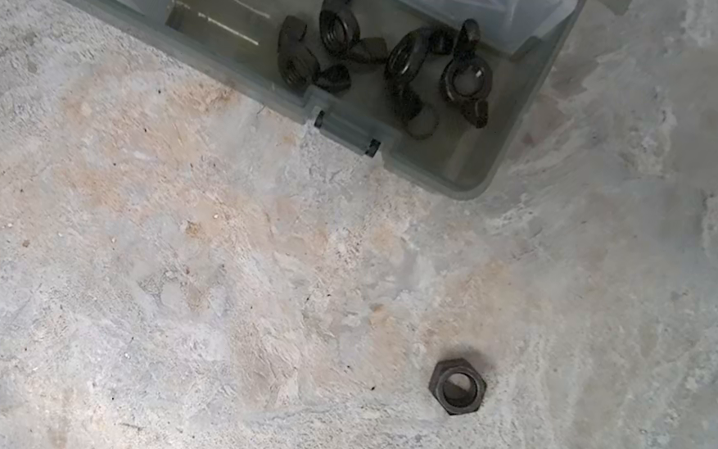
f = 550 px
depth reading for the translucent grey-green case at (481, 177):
218 mm
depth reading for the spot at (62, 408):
249 mm
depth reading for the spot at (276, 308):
258 mm
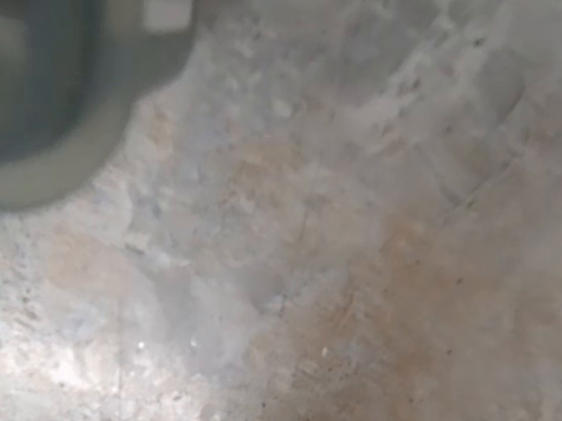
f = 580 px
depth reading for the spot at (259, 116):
85 mm
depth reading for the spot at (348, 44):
82 mm
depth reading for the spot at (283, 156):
86 mm
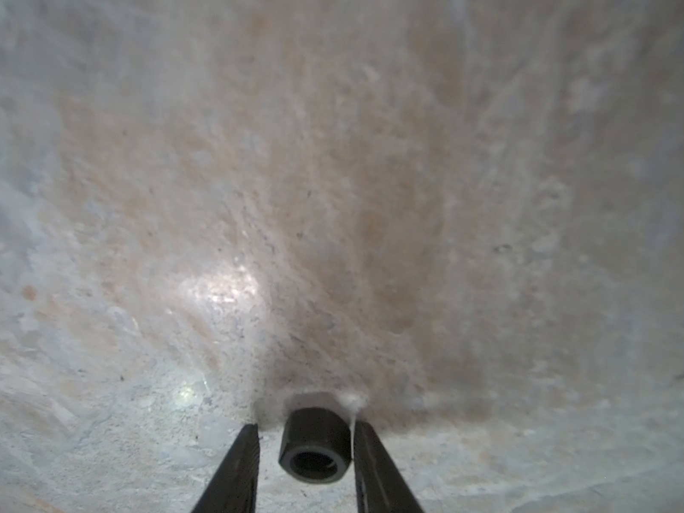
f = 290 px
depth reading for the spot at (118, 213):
62 mm
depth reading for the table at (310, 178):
60 mm
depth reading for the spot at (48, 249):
66 mm
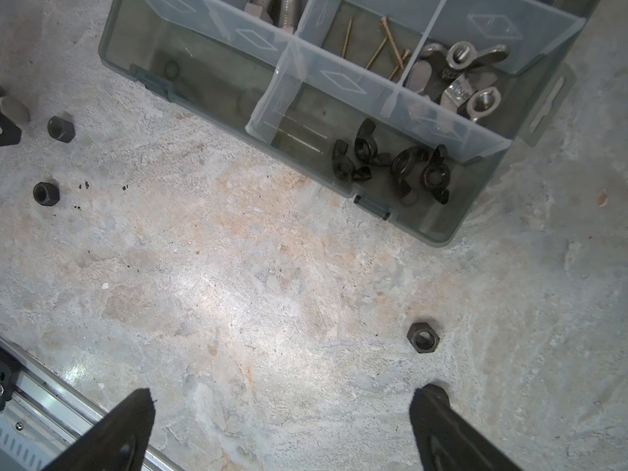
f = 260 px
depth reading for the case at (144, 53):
235 mm
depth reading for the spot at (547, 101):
185 mm
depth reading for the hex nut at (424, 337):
237 mm
